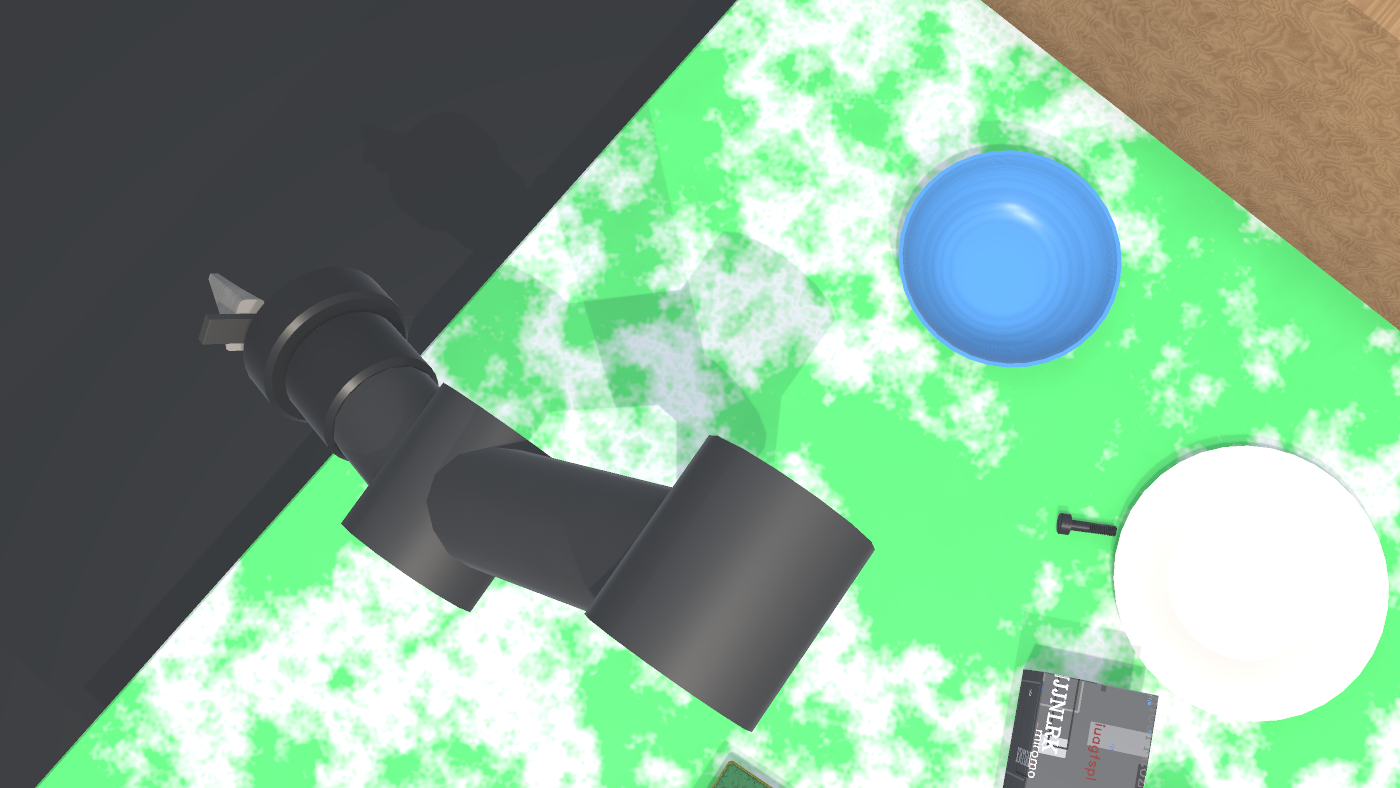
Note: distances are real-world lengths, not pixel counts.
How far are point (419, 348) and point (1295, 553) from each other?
3.674 ft

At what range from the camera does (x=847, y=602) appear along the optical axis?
44.11 inches

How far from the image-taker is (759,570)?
1.828ft

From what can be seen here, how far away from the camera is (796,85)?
117.9cm

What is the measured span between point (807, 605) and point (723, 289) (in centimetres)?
60.8

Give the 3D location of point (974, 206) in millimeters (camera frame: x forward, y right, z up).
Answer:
(1154, 203, 139)

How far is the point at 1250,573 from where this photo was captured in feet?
3.66

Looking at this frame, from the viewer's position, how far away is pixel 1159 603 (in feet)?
3.64

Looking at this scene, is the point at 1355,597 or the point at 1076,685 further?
the point at 1355,597

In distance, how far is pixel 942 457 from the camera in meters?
1.14

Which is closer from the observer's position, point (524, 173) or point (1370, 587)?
point (1370, 587)

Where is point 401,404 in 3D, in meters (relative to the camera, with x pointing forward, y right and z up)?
(0.767, -0.147, -0.005)

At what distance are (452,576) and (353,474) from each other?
0.43 m

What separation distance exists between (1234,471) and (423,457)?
2.110 feet

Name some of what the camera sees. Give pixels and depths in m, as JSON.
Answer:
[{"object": "bolt", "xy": [1082, 526], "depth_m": 1.116}]

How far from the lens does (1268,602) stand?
111.4 cm

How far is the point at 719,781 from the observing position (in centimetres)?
107.4

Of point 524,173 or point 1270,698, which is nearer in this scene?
point 1270,698
